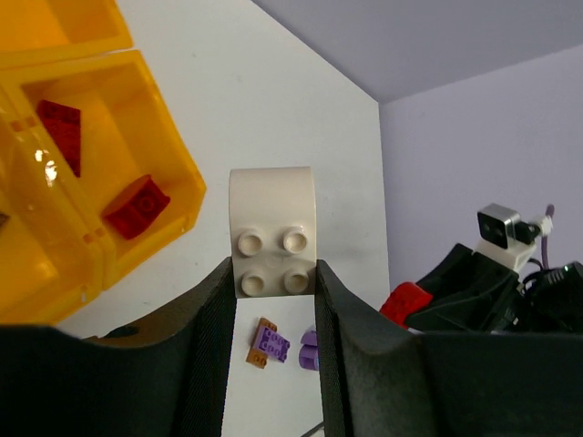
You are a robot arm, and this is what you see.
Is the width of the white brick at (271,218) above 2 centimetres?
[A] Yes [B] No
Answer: [A] Yes
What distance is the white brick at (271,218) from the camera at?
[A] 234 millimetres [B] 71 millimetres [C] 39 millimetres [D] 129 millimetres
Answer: [D] 129 millimetres
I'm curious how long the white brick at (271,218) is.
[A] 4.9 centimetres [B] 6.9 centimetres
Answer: [A] 4.9 centimetres
